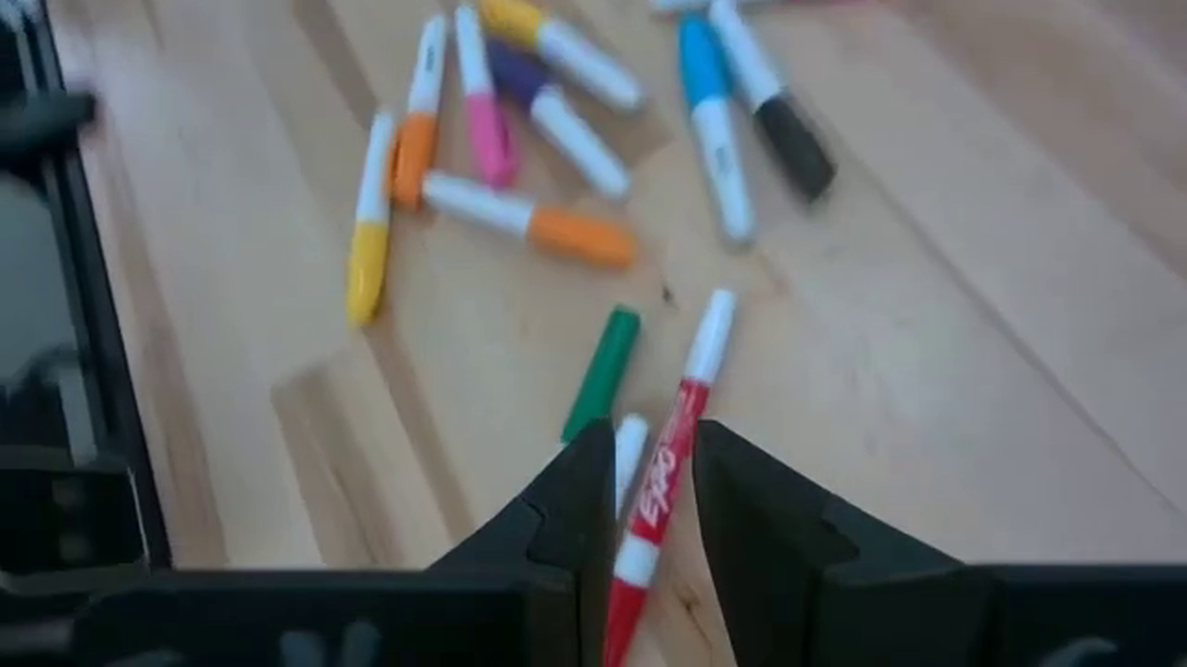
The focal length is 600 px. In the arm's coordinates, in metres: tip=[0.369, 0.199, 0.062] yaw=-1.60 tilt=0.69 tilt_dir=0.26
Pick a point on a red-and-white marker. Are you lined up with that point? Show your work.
Red-and-white marker: pixel (663, 469)
Going straight down, the gripper lands at: (689, 470)
Offset right in the picture: about -0.007 m
Offset up in the picture: about 0.000 m
Picture right, in the arm's axes = (cos(yaw), sin(yaw)) = (cos(-1.60), sin(-1.60)) = (-0.029, -1.000)
Picture up, in the arm's axes = (-sin(yaw), cos(yaw)) = (1.000, -0.029)
Move = offset right * picture right + offset up * picture up = -0.007 * (-0.029, -1.000) + 0.000 * (1.000, -0.029) = (0.000, 0.007) m
Target = tip + move = (0.369, 0.199) + (0.000, 0.007) = (0.369, 0.206) m
Distance to move = sqrt(0.000^2 + 0.007^2) = 0.007 m
Lined up (within 0.02 m)? 0.007 < 0.02, so yes
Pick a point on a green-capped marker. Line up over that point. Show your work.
Green-capped marker: pixel (601, 377)
Going straight down, the gripper lands at: (689, 470)
Offset right in the picture: about -0.025 m
Offset up in the picture: about 0.028 m
Picture right, in the arm's axes = (cos(yaw), sin(yaw)) = (cos(-1.60), sin(-1.60)) = (-0.029, -1.000)
Picture up, in the arm's axes = (-sin(yaw), cos(yaw)) = (1.000, -0.029)
Move = offset right * picture right + offset up * picture up = -0.025 * (-0.029, -1.000) + 0.028 * (1.000, -0.029) = (0.029, 0.024) m
Target = tip + move = (0.369, 0.199) + (0.029, 0.024) = (0.398, 0.223) m
Distance to move = sqrt(0.029^2 + 0.024^2) = 0.038 m
Lined up already (within 0.02 m)? 0.038 >= 0.02, so no
